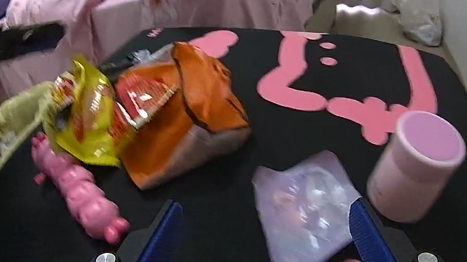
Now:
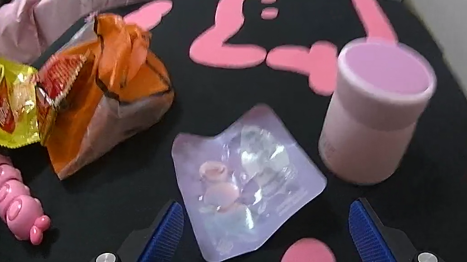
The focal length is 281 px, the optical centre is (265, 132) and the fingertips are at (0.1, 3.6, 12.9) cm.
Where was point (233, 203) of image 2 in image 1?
[300, 227]
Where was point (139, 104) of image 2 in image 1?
[223, 135]
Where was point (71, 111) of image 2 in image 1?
[152, 130]
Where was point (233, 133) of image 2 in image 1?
[300, 170]
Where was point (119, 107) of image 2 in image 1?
[208, 136]
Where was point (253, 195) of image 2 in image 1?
[316, 223]
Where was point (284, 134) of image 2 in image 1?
[344, 178]
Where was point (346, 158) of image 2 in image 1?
[389, 201]
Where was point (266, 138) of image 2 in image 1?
[329, 178]
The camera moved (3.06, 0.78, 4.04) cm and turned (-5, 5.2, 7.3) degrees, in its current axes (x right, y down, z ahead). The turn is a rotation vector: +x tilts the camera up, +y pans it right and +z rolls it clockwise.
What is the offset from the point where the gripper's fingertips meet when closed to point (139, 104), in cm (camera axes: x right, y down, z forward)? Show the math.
In image 1: (223, 135)
Lens distortion: too large to triangulate
Estimated depth: about 17.3 cm
Right of the camera: about -8.4 cm
Down from the camera: about -1.9 cm
From the fingertips = (right, down, depth) - fingertips = (-8.4, -1.9, 17.3) - (0.1, 3.6, 12.9) = (-8.5, -5.5, 4.4) cm
Between the fingers? no
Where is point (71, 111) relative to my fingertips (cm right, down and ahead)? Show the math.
In image 1: (152, 130)
Lens distortion: too large to triangulate
Estimated depth: about 16.5 cm
Right of the camera: about -13.8 cm
Down from the camera: about -1.5 cm
From the fingertips = (right, down, depth) - fingertips = (-13.8, -1.5, 16.5) - (0.1, 3.6, 12.9) = (-13.9, -5.1, 3.6) cm
Between the fingers? no
